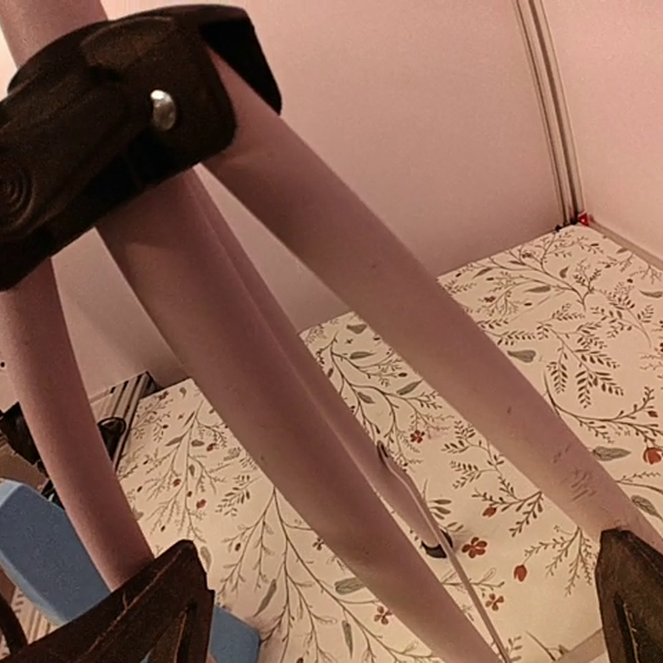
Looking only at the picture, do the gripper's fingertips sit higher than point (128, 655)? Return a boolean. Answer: true
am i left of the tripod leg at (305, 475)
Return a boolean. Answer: false
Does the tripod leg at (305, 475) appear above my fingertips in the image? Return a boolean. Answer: true
